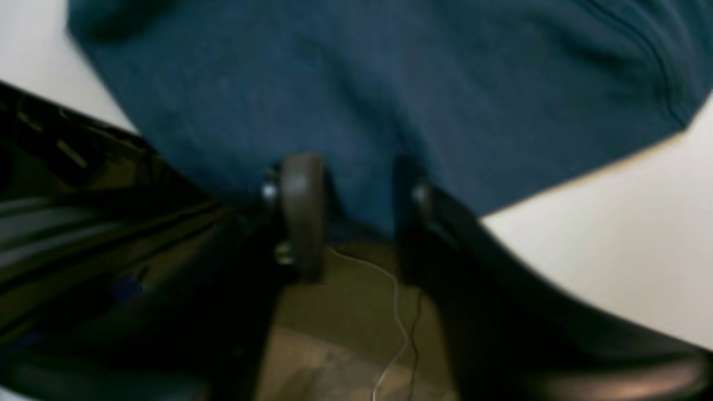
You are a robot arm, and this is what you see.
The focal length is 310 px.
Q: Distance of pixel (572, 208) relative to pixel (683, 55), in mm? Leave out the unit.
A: 72
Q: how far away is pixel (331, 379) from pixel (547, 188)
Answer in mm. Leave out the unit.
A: 1016
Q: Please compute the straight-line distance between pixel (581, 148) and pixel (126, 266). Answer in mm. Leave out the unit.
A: 312
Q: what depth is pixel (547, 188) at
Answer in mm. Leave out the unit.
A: 119
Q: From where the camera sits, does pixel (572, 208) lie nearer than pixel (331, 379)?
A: Yes
